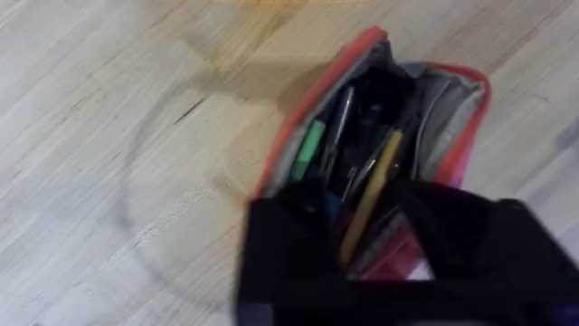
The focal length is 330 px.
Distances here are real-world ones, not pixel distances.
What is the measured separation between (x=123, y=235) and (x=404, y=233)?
21.2 cm

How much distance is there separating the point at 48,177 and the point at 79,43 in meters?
0.11

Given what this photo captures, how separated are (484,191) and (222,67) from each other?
23.3cm

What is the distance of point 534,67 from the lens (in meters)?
0.26

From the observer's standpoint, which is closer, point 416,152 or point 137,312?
point 416,152

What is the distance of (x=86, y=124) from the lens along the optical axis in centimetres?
25.7

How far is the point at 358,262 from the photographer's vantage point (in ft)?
0.66

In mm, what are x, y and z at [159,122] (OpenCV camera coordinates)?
(-100, -34, 258)

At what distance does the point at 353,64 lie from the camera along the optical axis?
0.20 m

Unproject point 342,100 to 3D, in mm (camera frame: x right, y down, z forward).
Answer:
(36, -43, 211)

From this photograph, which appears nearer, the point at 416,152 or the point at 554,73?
the point at 416,152

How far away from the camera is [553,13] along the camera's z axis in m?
0.26

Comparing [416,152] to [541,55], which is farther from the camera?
[541,55]

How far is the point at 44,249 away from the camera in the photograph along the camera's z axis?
0.26 m

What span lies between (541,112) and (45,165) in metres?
0.40

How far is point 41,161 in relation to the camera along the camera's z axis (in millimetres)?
258

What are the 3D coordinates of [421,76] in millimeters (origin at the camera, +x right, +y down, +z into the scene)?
(84, -56, 206)

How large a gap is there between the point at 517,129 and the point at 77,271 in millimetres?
371

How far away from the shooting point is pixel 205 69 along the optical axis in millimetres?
257

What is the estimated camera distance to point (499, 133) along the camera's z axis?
265 mm

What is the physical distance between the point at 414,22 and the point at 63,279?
34.5 cm
